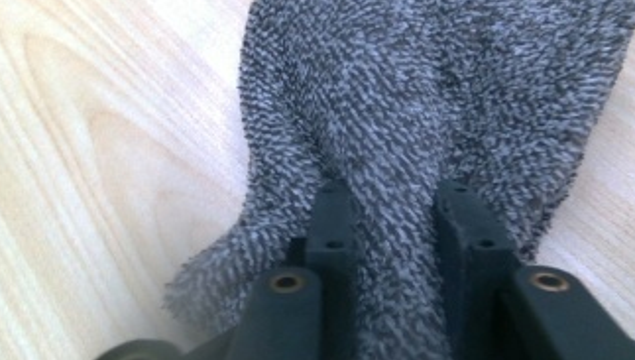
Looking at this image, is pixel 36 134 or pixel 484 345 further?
pixel 36 134

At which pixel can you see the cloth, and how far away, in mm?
(429, 93), 107 mm

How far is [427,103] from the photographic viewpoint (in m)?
0.105

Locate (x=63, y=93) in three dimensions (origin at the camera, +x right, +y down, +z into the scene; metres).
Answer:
(-0.082, -0.028, 0.146)

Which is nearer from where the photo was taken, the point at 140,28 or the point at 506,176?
the point at 506,176

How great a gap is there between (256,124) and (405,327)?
0.064 meters

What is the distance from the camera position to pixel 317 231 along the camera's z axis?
0.080 metres

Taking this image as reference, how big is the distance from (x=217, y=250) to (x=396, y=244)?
0.039 meters

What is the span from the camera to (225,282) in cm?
9.2

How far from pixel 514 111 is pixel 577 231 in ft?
0.135

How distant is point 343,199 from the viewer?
0.090m

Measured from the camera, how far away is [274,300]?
0.066 m

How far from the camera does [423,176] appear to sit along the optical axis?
95mm

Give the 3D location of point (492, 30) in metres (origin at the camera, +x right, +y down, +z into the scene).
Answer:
(0.049, -0.042, 0.117)

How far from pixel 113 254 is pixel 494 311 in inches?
3.96

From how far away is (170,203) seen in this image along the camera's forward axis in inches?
4.99

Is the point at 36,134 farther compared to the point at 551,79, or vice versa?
the point at 36,134

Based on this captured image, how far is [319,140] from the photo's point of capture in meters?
0.106
